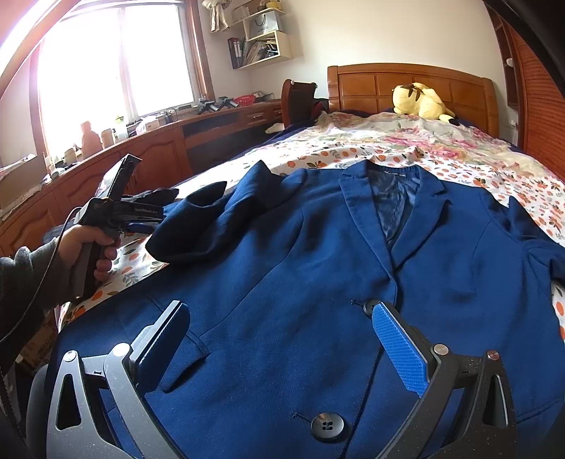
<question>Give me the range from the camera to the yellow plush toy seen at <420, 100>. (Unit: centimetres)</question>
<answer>Looks like 101.6cm.</answer>
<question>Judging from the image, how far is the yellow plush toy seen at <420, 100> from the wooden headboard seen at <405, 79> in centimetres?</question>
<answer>Looks like 31.5cm.</answer>
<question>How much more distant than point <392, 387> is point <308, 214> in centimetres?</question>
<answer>20.1cm more distance.</answer>
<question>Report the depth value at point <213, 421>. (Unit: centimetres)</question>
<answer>That's 8.4cm.</answer>
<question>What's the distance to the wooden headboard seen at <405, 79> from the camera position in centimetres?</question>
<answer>Roughly 111.9cm.</answer>
